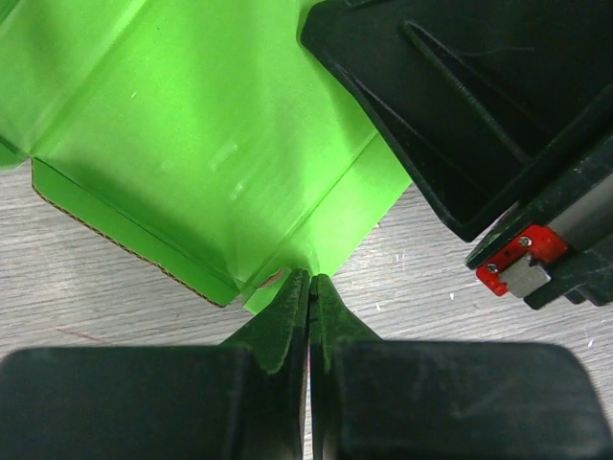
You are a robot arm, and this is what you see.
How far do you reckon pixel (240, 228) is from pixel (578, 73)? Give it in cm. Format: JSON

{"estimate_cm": 10.6}

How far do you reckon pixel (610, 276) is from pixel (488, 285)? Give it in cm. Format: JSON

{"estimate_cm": 2.4}

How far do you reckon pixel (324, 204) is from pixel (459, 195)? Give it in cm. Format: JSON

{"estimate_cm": 5.7}

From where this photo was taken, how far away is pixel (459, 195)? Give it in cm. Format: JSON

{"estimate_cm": 10.3}

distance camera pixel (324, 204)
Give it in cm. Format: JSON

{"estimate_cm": 15.0}

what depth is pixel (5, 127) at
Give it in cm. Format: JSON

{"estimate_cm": 12.1}

